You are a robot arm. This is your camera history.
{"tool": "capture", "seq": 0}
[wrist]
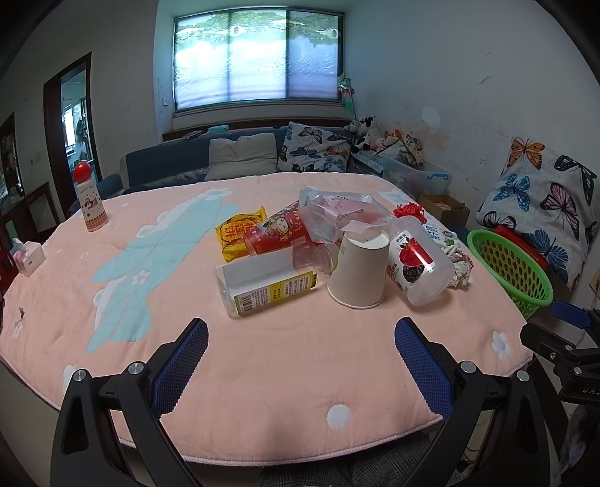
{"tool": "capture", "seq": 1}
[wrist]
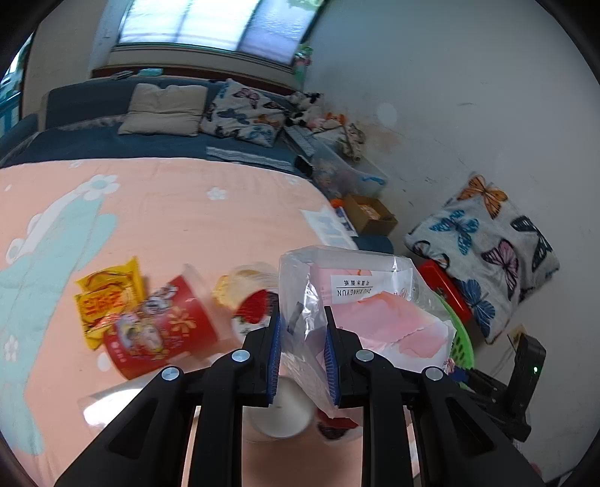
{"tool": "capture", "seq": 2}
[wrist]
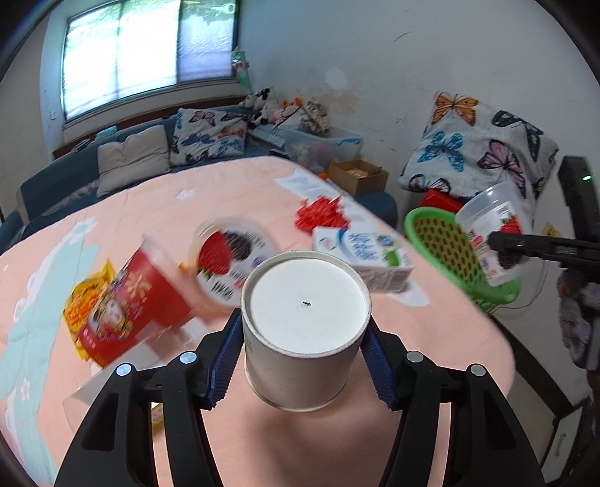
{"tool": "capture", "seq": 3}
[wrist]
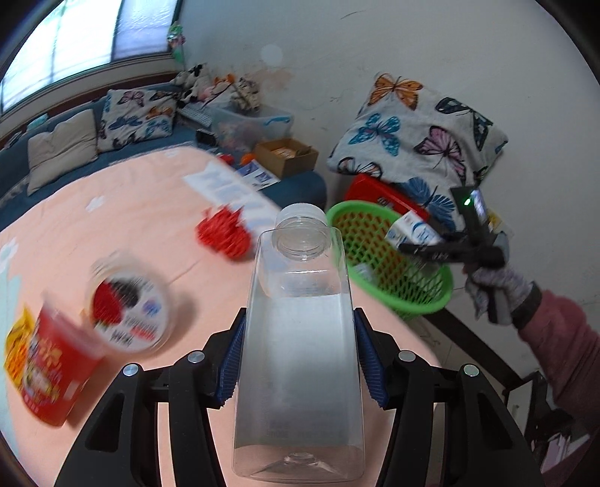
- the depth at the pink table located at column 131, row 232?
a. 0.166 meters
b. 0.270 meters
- b.
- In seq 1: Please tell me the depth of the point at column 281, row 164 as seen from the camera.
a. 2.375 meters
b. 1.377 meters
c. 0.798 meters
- b.
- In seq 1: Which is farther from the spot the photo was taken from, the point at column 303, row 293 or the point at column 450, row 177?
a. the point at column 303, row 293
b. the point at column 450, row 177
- b.
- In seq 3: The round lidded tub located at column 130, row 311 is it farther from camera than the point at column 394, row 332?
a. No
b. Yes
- a.
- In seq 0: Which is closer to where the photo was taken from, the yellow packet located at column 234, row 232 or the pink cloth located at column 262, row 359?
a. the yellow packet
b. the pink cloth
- b.
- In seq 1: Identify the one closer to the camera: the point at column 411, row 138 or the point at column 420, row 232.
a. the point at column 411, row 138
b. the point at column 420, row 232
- b.
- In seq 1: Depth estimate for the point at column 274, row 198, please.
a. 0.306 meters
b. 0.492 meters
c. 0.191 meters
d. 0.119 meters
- b.
